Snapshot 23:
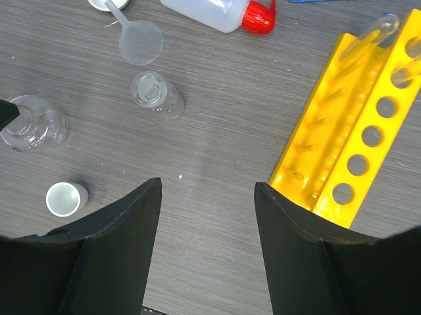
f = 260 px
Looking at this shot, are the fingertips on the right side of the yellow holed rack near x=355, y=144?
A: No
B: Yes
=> A: No
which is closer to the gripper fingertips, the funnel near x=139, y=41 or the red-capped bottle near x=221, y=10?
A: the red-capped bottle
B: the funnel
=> A: the red-capped bottle
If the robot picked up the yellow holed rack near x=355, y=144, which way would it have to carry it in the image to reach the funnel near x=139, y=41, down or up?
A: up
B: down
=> A: up
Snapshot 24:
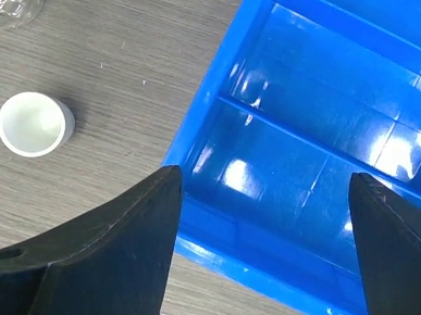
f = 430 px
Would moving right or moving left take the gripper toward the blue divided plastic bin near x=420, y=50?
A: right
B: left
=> A: right
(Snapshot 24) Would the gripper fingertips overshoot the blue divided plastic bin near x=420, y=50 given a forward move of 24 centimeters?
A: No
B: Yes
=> B: Yes
